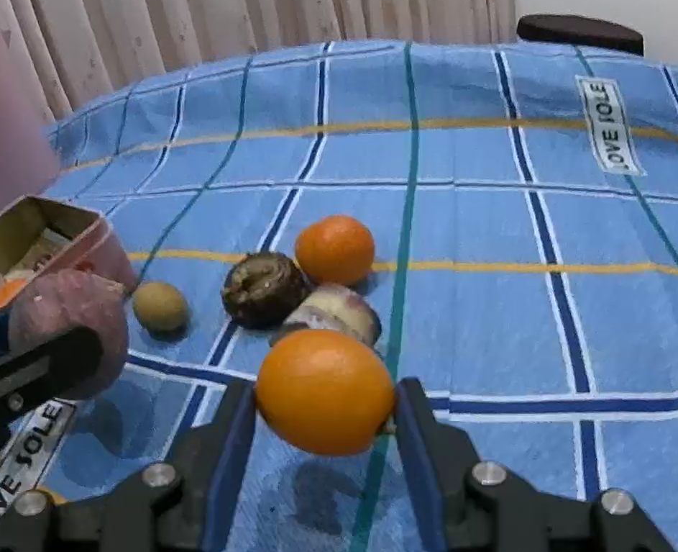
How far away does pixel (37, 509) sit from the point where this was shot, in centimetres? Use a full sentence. Relative to the camera, pixel (37, 509) sits at a depth of 5.6 centimetres.
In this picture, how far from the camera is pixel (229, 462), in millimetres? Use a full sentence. The camera is separated from pixel (229, 462) by 83 millimetres.
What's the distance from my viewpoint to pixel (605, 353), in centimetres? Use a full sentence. Along the camera's viewing axis, pixel (605, 353) is 15.2 centimetres out.
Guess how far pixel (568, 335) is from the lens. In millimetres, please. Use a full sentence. Pixel (568, 335) is at a depth of 163 millimetres.
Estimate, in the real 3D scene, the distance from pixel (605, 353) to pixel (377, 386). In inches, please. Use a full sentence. The straight-line distance between pixel (605, 353) and pixel (377, 386) is 4.2 inches.
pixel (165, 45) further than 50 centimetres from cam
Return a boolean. true
